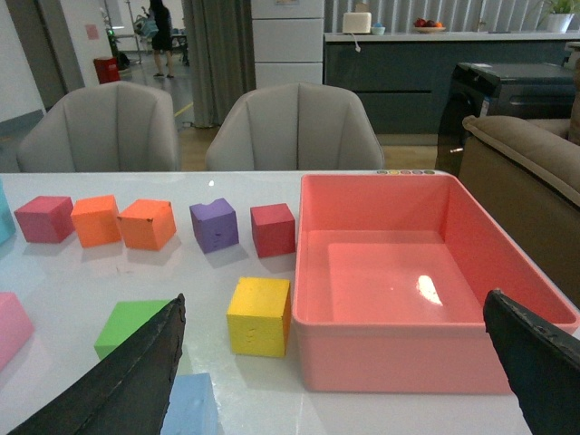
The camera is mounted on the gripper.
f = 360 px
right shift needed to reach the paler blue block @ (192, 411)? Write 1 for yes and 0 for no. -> 0
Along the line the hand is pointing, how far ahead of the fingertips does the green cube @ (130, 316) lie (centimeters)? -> ~19.4 centimeters.
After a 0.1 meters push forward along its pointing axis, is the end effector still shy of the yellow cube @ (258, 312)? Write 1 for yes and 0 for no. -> 1
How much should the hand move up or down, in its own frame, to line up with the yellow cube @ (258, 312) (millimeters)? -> Down: 199 millimeters.
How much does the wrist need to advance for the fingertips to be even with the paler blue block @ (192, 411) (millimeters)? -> ~93 millimeters.
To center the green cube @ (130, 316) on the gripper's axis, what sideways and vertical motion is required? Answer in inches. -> Left: 6.8 inches; down: 7.8 inches.
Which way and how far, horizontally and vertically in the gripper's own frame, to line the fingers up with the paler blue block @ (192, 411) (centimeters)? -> Left: 8.6 centimeters; down: 20.1 centimeters.
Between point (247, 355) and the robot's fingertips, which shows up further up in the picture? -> The robot's fingertips.
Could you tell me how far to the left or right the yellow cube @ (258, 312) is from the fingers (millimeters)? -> Left: 42 millimeters.
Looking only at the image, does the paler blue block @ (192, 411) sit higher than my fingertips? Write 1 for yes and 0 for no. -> 0.
